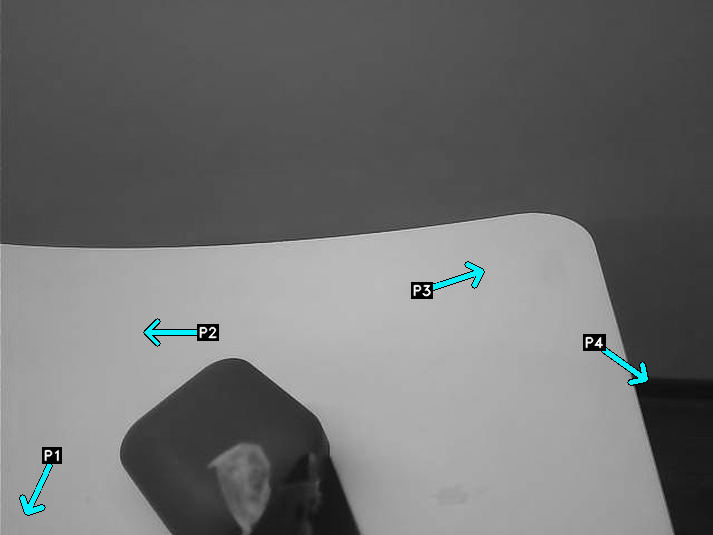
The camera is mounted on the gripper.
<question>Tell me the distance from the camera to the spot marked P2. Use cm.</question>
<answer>43.6 cm</answer>
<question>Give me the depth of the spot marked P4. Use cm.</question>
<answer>107.1 cm</answer>
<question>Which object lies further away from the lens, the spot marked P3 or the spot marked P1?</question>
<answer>the spot marked P3</answer>
